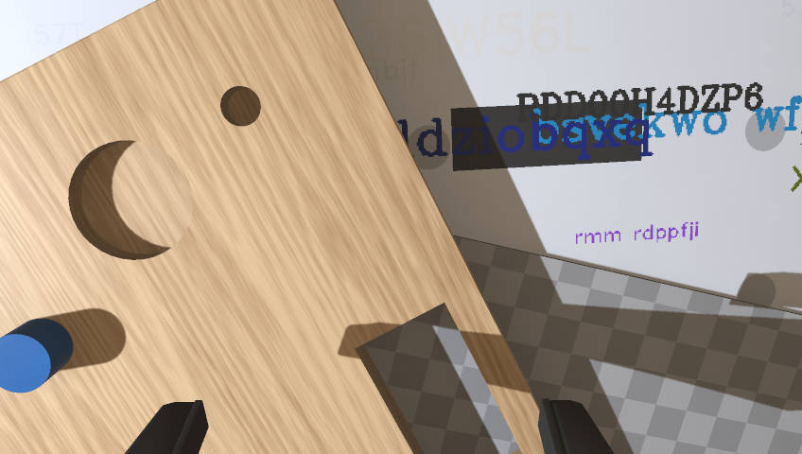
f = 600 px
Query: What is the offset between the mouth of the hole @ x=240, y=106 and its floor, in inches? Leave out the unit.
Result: 0.4
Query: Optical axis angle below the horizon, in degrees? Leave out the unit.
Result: 79
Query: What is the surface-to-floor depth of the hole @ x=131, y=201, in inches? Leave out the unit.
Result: 0.3
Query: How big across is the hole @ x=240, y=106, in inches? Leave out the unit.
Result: 0.4
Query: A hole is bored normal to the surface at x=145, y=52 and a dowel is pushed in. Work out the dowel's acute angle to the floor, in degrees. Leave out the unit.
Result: 90
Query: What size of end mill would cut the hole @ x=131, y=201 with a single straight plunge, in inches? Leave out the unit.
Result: 1.2
